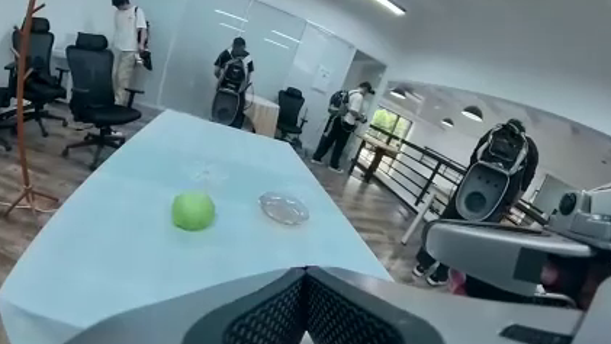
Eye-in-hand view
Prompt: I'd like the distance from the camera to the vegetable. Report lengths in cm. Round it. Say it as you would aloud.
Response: Forty-four centimetres.

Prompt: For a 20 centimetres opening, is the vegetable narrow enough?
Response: Yes.

